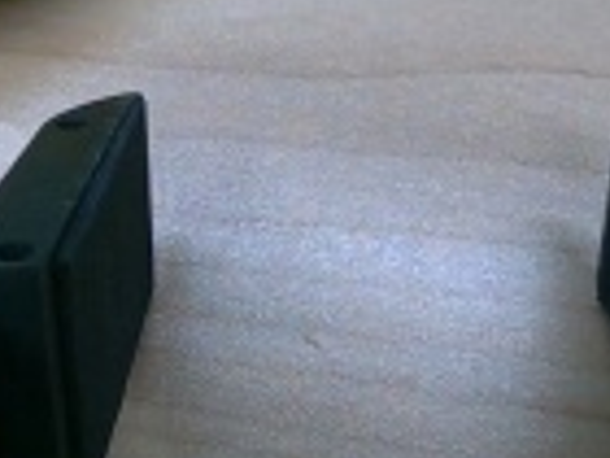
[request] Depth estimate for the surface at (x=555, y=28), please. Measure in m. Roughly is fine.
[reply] 0.13 meters or so.
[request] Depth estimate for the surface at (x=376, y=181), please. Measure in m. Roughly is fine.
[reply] 0.12 meters or so.
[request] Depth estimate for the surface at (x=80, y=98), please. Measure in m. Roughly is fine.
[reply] 0.12 meters or so.
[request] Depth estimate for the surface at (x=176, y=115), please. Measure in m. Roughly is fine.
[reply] 0.12 meters or so.
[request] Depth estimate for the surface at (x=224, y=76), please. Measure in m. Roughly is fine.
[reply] 0.12 meters or so.
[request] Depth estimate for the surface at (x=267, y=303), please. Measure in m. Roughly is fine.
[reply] 0.11 meters or so.
